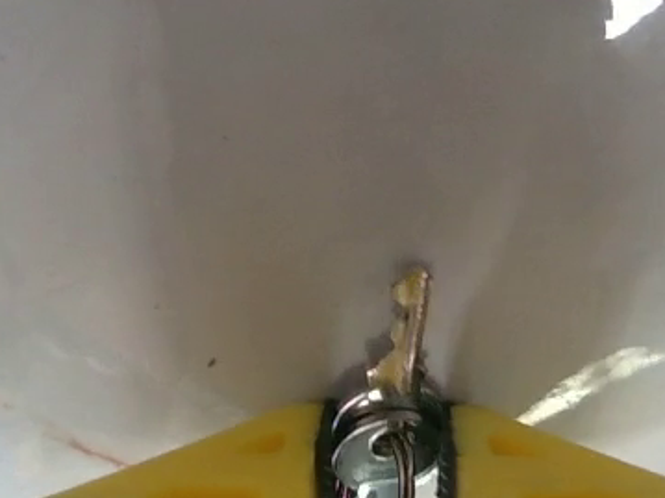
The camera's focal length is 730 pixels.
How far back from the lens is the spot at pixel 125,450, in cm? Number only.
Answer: 10.1
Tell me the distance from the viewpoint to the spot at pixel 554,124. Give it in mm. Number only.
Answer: 68
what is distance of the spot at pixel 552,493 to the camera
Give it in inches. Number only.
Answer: 2.8
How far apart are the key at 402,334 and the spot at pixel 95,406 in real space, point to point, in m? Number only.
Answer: 0.041
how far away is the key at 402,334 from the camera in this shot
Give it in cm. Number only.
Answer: 8.4
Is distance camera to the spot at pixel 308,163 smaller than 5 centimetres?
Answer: no
